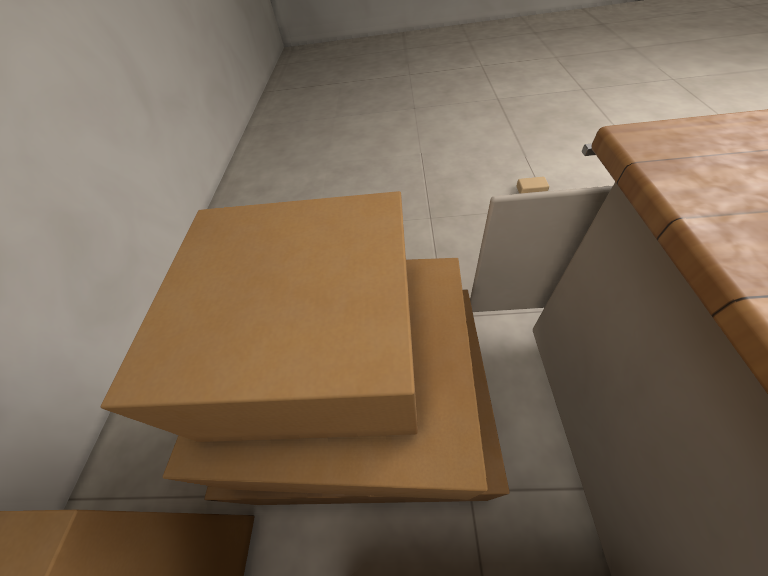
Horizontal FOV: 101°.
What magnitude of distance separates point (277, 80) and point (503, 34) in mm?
2180

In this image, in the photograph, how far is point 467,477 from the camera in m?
0.506

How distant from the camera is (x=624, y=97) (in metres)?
2.156

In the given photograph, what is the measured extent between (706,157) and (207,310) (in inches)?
33.14

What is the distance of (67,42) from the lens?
3.777 feet

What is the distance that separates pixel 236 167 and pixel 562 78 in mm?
2470

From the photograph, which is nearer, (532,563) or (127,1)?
(532,563)

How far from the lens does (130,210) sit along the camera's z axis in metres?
1.368

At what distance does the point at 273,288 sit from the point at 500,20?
4.136 metres

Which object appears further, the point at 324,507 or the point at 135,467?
the point at 135,467

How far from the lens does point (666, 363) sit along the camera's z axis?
1.829 ft

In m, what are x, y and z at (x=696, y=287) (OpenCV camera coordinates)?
(0.424, -0.001, 0.433)

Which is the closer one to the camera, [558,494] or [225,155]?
[558,494]

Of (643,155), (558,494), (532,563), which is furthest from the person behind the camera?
(558,494)

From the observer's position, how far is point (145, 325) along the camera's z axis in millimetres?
472

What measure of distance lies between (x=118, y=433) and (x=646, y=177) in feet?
5.549

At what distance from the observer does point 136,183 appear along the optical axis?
1.409 m

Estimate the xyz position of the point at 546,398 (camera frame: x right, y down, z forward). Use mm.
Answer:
(551, 375, 1082)

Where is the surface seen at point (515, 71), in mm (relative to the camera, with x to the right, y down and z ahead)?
(1052, -1731, 2553)

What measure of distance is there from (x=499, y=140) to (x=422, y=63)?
140.1 centimetres

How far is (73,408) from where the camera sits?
1085 mm

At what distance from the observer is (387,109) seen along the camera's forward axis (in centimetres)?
240.0

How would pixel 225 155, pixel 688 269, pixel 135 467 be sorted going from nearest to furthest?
pixel 688 269 → pixel 135 467 → pixel 225 155
